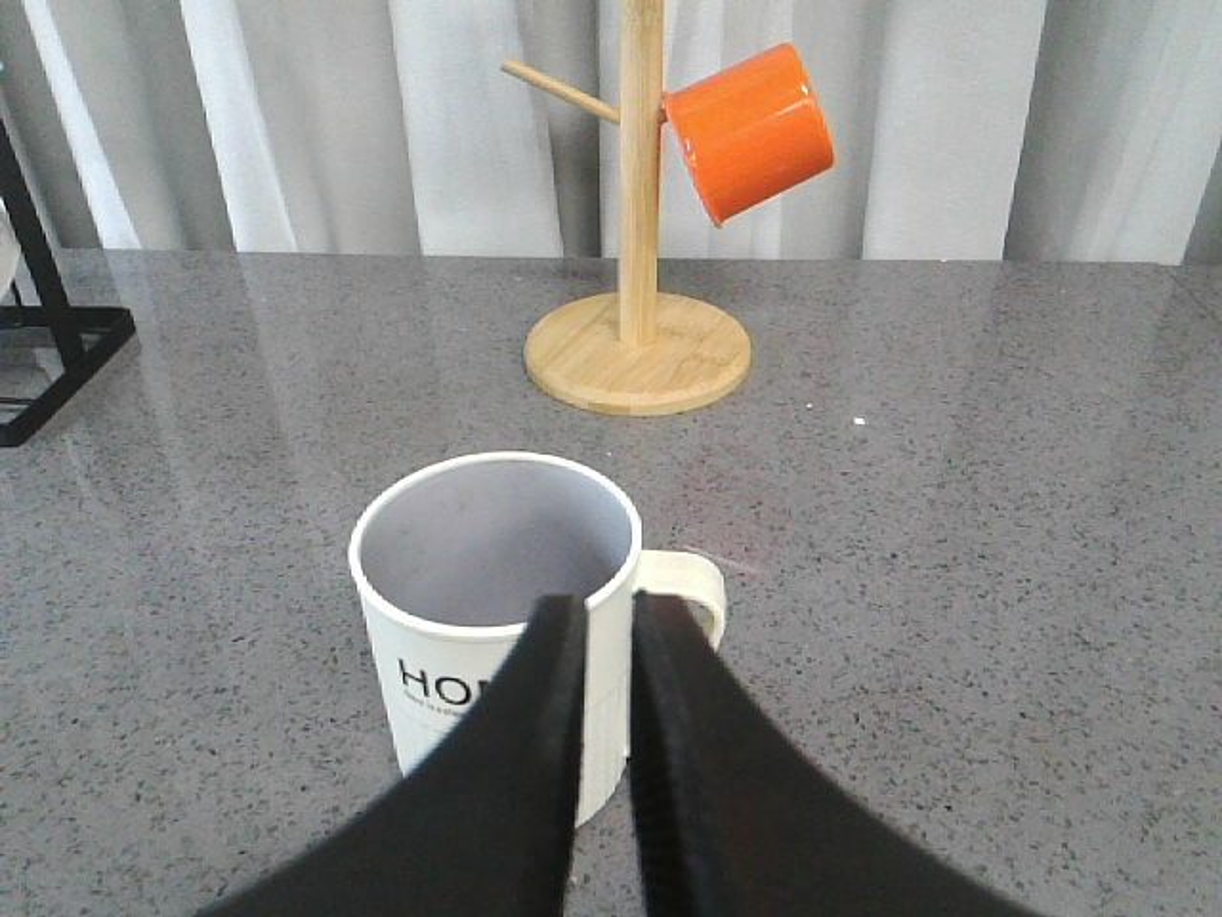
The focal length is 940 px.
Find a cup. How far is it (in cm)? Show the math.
Pixel: (455, 553)
Opposite edges: (402, 772), (610, 481)
Size in pixels = √((610 − 402)² + (772 − 481)²) = 358 px
True size ≈ 11.0 cm
Distance from the camera = focal length × true size / size in pixels = 940 × 11.0 / 358 = 28.9 cm
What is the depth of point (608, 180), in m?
0.66
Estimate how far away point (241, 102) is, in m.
0.62
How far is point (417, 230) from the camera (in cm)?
68.9
